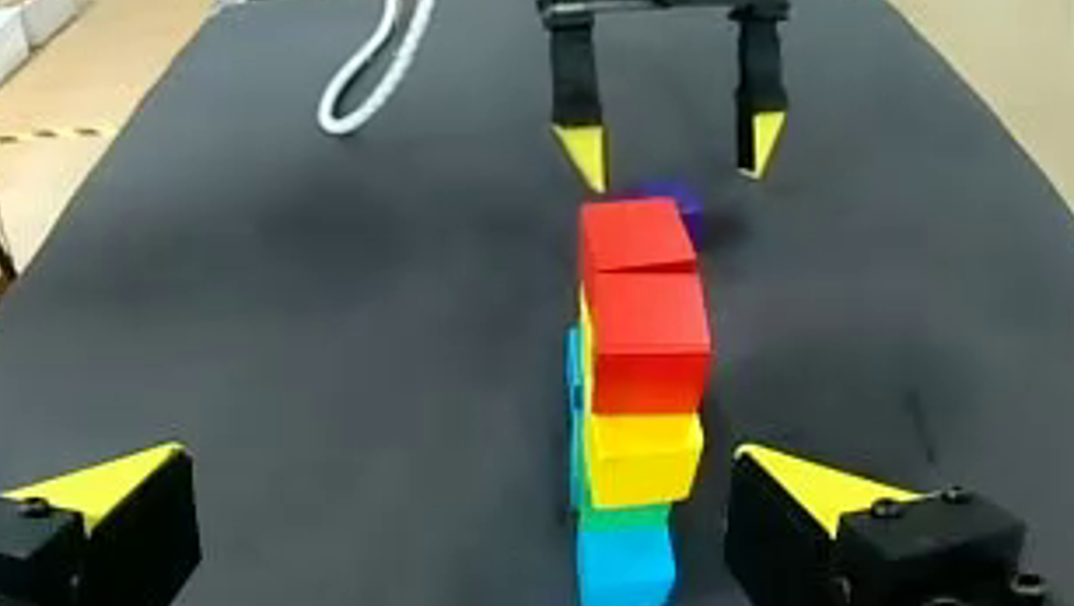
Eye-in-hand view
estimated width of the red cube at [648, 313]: 32 mm
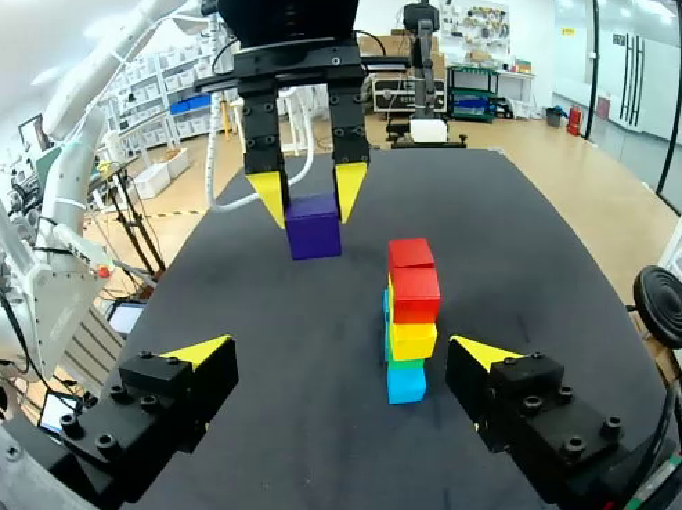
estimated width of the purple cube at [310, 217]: 31 mm
